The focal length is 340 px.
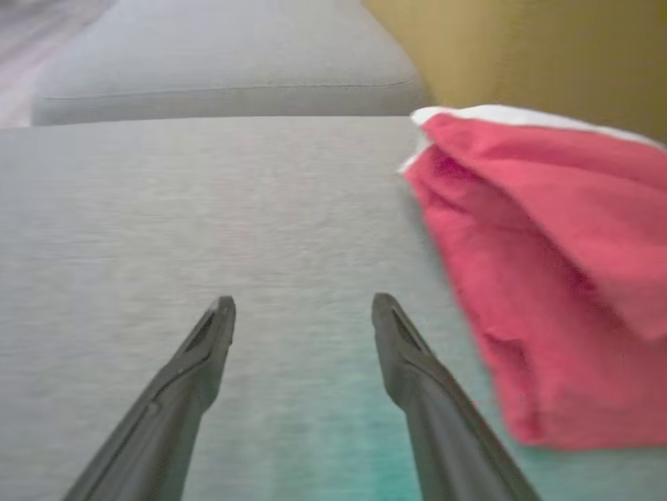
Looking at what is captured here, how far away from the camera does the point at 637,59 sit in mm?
404

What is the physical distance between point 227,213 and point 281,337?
8.3 centimetres

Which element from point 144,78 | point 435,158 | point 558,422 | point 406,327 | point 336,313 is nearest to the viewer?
point 406,327

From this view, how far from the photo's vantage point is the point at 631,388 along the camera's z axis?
0.408ft

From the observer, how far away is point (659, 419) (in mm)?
123

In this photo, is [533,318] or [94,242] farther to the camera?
[94,242]

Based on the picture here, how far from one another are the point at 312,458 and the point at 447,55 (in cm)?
53.5

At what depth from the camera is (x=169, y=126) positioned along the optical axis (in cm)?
26.6

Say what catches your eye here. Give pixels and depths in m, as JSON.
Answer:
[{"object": "red garment", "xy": [561, 278], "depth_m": 0.139}]

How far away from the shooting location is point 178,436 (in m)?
0.062

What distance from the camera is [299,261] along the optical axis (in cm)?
16.4

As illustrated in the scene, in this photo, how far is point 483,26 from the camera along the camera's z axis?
1.400ft

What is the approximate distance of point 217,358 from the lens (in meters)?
0.085

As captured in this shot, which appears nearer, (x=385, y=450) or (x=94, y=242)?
(x=385, y=450)

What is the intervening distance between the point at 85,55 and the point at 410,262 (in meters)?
0.531

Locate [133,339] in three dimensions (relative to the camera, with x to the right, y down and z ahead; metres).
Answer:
(-0.078, 0.035, 0.125)

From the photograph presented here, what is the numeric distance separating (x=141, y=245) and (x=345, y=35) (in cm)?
50.6

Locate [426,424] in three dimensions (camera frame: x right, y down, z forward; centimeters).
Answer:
(1.9, 3.5, 6.8)
